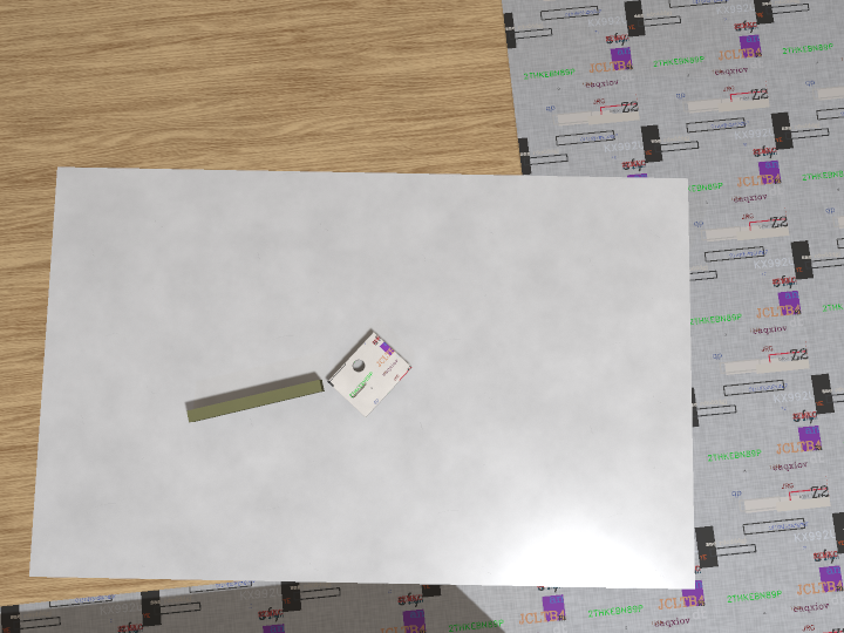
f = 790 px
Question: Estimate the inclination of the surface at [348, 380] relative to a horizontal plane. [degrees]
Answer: 0

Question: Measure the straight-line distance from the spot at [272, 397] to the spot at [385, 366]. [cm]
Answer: 11.9

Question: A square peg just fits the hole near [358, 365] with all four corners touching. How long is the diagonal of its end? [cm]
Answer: 1.3

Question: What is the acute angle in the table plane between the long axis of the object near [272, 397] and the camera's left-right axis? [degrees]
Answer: 13

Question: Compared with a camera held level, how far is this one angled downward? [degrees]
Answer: 84

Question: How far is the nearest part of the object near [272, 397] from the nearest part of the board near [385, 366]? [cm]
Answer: 0.6

